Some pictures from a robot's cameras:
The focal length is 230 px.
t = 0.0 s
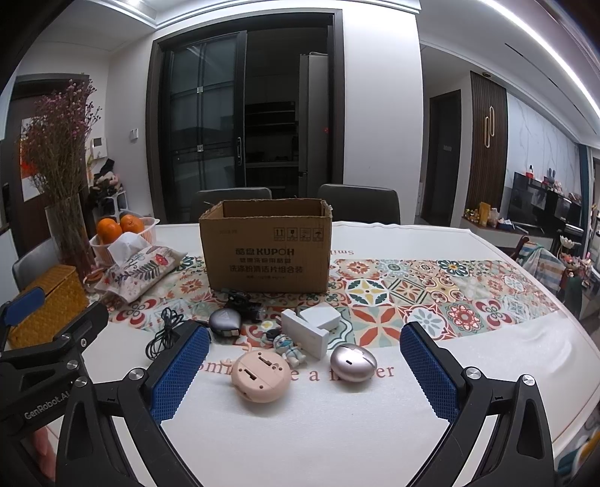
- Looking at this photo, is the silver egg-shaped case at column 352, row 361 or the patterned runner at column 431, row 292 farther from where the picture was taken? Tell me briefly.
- The patterned runner is farther.
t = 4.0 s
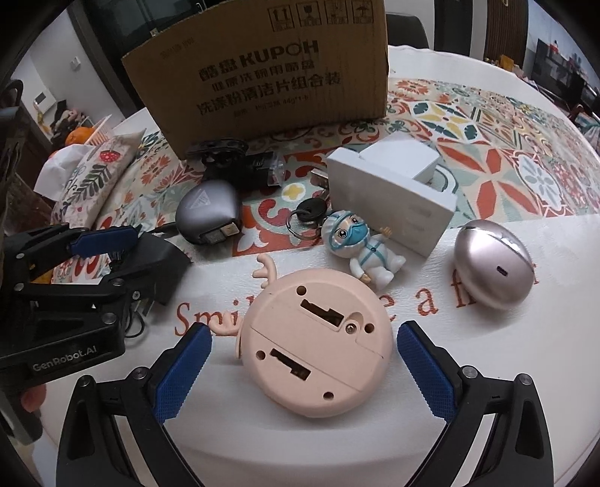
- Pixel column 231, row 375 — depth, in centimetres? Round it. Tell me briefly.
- I'd estimate 12 cm.
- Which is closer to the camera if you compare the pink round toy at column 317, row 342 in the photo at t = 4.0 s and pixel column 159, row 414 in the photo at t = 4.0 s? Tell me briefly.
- Looks like pixel column 159, row 414 in the photo at t = 4.0 s.
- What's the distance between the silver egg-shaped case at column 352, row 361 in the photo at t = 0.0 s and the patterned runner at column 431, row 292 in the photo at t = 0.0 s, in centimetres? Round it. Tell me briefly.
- They're about 27 cm apart.
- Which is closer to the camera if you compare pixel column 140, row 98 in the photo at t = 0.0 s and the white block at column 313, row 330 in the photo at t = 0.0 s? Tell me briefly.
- Closer: the white block at column 313, row 330 in the photo at t = 0.0 s
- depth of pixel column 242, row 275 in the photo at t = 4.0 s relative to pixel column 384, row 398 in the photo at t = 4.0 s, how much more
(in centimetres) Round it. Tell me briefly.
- The gap is 5 cm.
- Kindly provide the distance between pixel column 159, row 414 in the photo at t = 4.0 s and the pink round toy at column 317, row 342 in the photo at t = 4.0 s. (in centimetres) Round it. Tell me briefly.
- Straight line: 7 cm.
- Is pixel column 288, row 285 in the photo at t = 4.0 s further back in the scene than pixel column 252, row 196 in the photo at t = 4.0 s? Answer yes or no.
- No.
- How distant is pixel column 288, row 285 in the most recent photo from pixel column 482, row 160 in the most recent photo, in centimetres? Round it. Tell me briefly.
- 22 cm
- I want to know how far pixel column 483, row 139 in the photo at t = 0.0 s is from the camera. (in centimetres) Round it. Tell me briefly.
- Pixel column 483, row 139 in the photo at t = 0.0 s sits about 185 cm away.
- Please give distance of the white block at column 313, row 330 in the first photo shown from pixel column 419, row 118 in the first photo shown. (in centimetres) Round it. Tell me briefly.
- I'd say 170 cm.
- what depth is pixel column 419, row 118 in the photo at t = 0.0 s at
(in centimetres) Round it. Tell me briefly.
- Maybe 129 cm.
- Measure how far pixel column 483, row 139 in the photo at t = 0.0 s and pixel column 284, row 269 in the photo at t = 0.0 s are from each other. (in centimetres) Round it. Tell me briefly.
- 300 cm or so.
